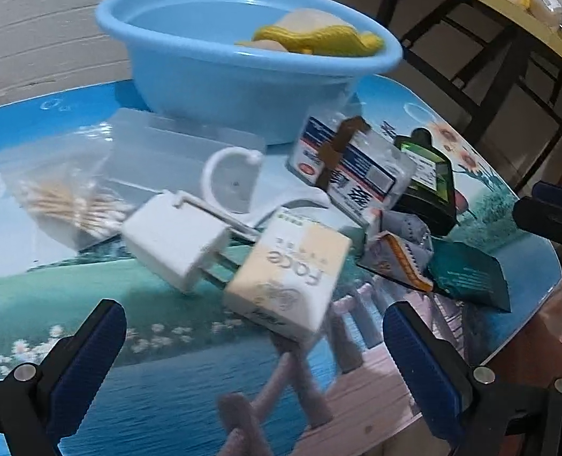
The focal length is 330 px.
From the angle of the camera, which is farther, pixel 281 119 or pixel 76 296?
pixel 281 119

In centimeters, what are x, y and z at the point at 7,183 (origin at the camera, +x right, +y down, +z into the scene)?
(-16.1, -2.5, 14.3)

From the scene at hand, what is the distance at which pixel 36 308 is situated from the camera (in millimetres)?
136

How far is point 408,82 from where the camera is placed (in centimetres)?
108.2

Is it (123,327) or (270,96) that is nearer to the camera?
(123,327)

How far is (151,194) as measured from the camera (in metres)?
0.181

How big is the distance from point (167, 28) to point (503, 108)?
5.346 feet

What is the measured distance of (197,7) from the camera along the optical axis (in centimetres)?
29.1

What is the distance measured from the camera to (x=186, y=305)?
0.161 m

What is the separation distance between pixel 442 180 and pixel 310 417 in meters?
0.203

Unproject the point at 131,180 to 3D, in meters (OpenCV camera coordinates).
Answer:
(-0.089, -0.028, 0.181)

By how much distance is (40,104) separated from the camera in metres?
0.243

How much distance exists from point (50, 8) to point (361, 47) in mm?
669

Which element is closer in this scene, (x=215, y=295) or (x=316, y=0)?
(x=215, y=295)

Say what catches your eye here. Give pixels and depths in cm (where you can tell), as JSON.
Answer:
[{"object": "blue basin", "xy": [245, 66], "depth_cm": 15.2}, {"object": "white plug adapter", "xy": [175, 245], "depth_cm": 15.2}, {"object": "brown strip", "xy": [333, 151], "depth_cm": 20.0}, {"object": "white hook", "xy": [209, 179], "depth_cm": 16.9}, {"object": "clear plastic case", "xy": [165, 146]}]

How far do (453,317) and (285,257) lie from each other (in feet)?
0.401

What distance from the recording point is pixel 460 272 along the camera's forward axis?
0.201 meters

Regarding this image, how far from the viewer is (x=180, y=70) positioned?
177 mm
